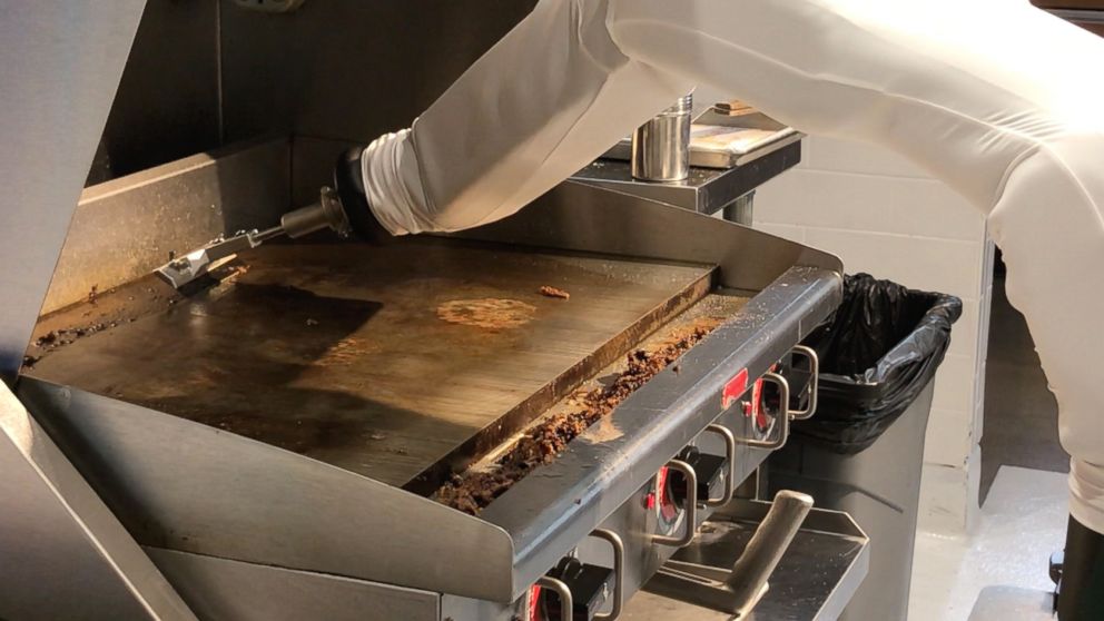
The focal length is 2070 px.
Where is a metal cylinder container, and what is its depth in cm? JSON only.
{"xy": [663, 145], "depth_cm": 318.3}
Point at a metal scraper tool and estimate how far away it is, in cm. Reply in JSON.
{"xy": [255, 237], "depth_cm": 300.8}
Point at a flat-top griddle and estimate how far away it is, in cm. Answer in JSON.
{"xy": [375, 346], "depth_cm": 271.1}
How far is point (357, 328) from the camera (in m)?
2.78
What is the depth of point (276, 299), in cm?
288.8
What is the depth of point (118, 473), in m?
2.25
